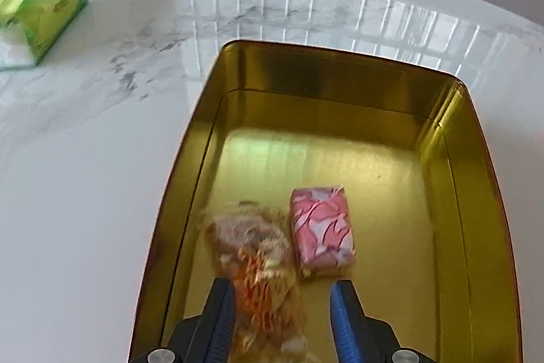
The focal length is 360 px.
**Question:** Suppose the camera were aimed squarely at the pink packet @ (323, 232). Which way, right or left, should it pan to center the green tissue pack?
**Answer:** left

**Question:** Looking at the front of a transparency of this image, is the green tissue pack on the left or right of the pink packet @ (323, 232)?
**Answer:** left

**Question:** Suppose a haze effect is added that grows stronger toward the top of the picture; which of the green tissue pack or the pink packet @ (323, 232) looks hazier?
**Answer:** the green tissue pack

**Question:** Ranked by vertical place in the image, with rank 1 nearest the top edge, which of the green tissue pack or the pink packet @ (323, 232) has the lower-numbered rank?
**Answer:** the green tissue pack

